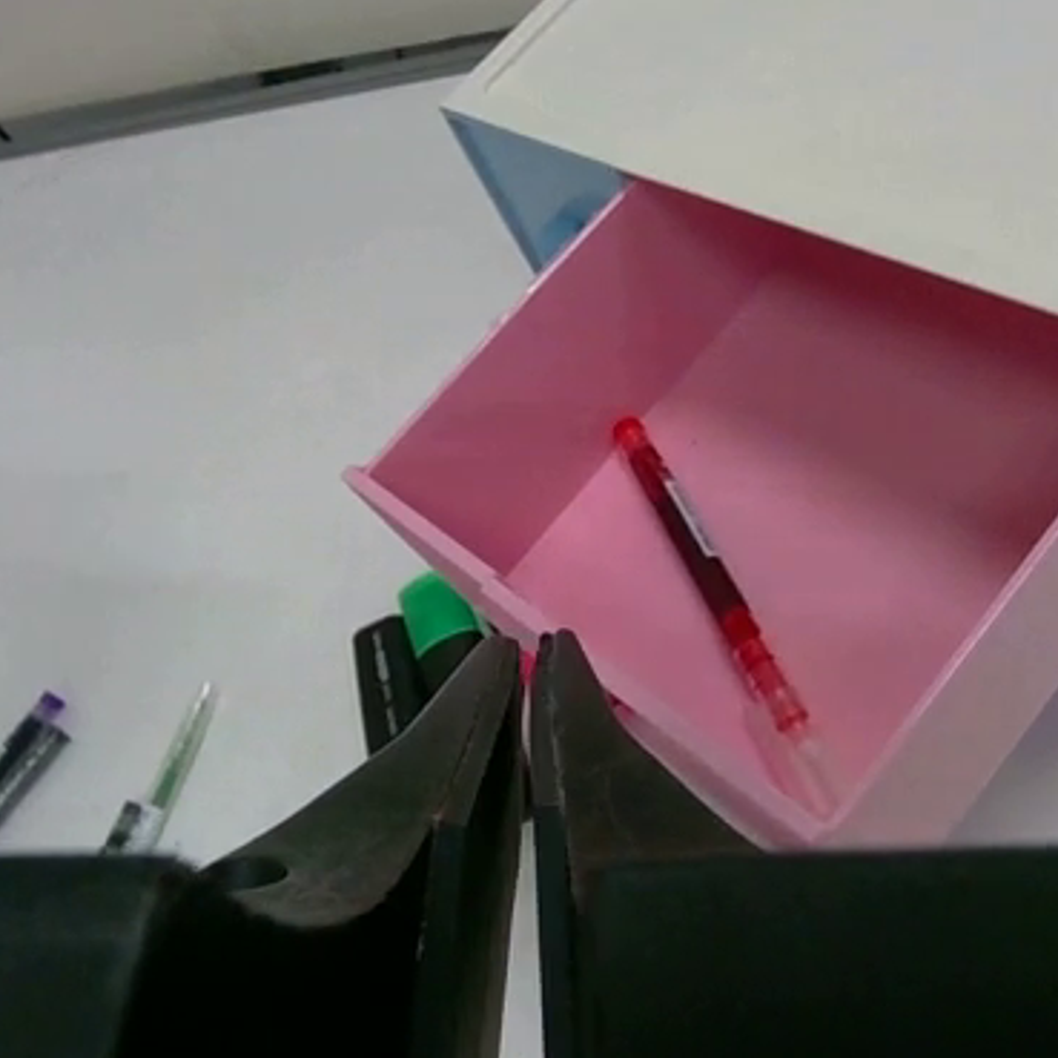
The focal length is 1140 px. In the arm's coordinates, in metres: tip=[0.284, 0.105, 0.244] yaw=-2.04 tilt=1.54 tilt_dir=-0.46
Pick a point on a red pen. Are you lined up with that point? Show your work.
Red pen: pixel (766, 680)
Spot straight below the gripper: (851, 1040)
Error right in the image ≈ 0.006 m, ignoring height (the point only appears left of the landing spot because of the viewpoint)
Error up in the image ≈ 0.063 m
Image right, in the arm's axes = (cos(yaw), sin(yaw)) = (cos(-2.04), sin(-2.04)) = (-0.452, -0.892)
Image up, in the arm's axes = (-sin(yaw), cos(yaw)) = (0.892, -0.452)
Move = error right × image right + error up × image up = 0.006 × (-0.452, -0.892) + 0.063 × (0.892, -0.452) = (0.053, -0.034) m
Target = tip + move = (0.284, 0.105) + (0.053, -0.034) = (0.337, 0.071) m
Distance to move = √(0.053² + (-0.034)²) = 0.063 m
Lined up (within 0.02 m)? 0.063 ≥ 0.02, so no
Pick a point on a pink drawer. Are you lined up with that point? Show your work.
Pink drawer: pixel (930, 471)
Spot straight below the gripper: (851, 1040)
Error right in the image ≈ 0.057 m
Error up in the image ≈ 0.114 m
Image right, in the arm's axes = (cos(yaw), sin(yaw)) = (cos(-2.04), sin(-2.04)) = (-0.452, -0.892)
Image up, in the arm's axes = (-sin(yaw), cos(yaw)) = (0.892, -0.452)
Move = error right × image right + error up × image up = 0.057 × (-0.452, -0.892) + 0.114 × (0.892, -0.452) = (0.076, -0.102) m
Target = tip + move = (0.284, 0.105) + (0.076, -0.102) = (0.360, 0.003) m
Distance to move = √(0.076² + (-0.102)²) = 0.127 m
Lined up (within 0.02 m)? 0.127 ≥ 0.02, so no
